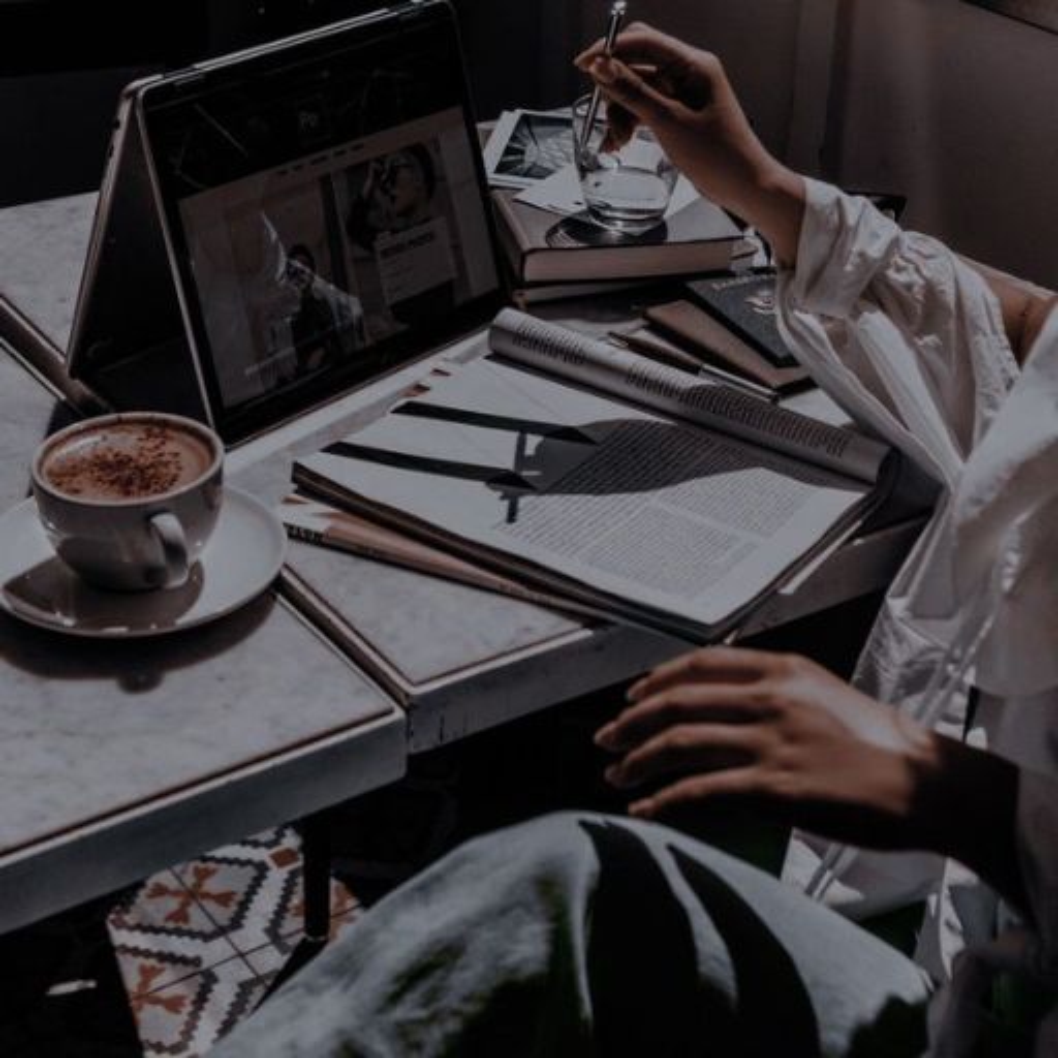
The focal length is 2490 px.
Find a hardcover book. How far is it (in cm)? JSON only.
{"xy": [612, 249], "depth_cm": 148.0}
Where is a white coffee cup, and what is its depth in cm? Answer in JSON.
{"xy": [131, 496], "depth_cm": 116.2}
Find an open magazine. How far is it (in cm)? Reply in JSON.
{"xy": [608, 480], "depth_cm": 127.6}
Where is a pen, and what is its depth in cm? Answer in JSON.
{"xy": [689, 364], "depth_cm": 140.6}
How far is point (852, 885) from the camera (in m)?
1.342
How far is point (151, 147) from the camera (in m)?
1.259
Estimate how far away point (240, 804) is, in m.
1.094
